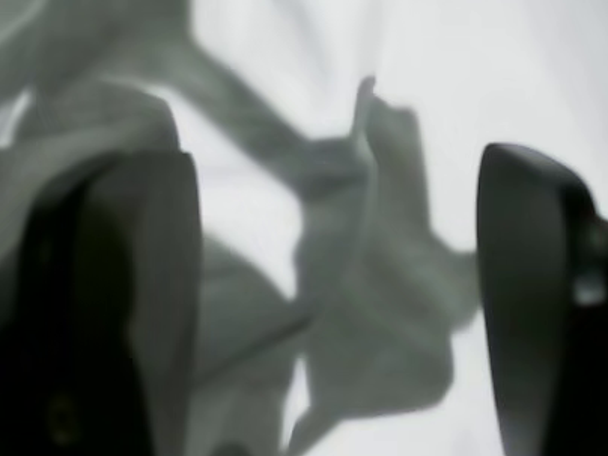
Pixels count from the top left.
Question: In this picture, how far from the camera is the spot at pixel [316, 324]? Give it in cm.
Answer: 18.7

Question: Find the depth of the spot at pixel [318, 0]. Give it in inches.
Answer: 6.9

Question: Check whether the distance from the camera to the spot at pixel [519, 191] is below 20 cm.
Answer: yep

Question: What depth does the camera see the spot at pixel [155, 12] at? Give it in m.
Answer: 0.169

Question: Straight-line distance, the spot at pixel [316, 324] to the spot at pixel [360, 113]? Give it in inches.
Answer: 1.9

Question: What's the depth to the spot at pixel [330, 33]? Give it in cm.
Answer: 17.8

